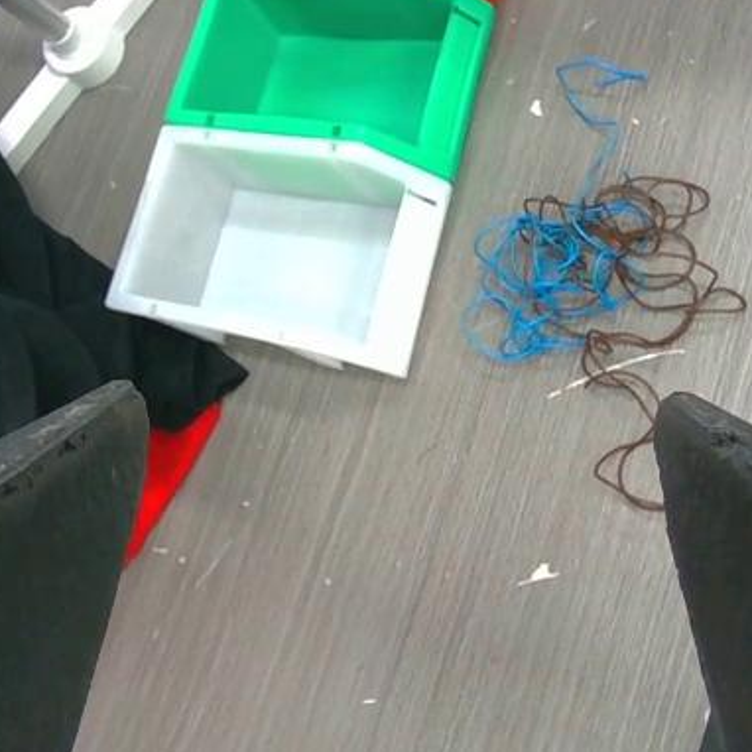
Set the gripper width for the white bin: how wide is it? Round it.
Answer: 12 cm
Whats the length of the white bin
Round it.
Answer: 18 cm
